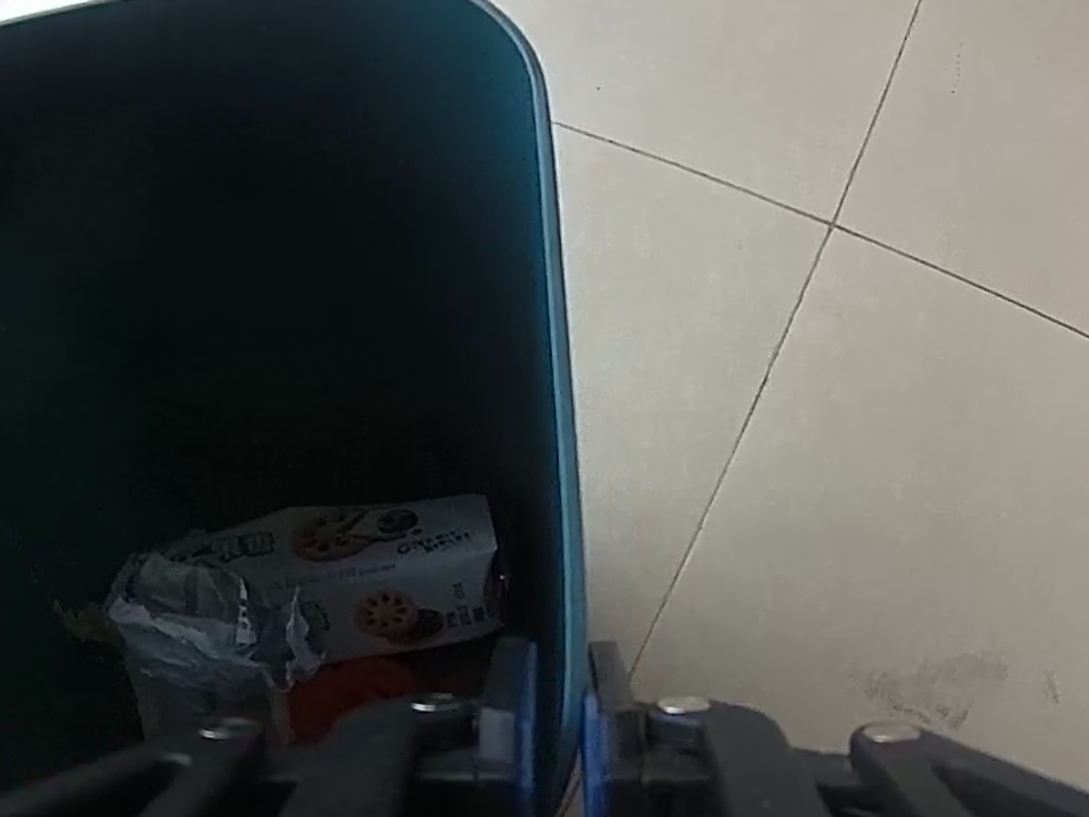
Is it left or right that the biscuit packet needs to move in order to be horizontally centred in the image? Format: JSON
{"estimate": "right"}
Is the biscuit packet narrow enough to fit in a gripper that opens to 2 in? Format: JSON
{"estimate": false}
Using the wrist camera's axes, express the position of the bin @ (83, 287) relative to the biscuit packet @ (219, 618) as left/right, up/down and forward/back distances. Measure in inches. Use signs: + is right and up and forward. Format: JSON
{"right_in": -0.4, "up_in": 4.4, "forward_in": -3.5}
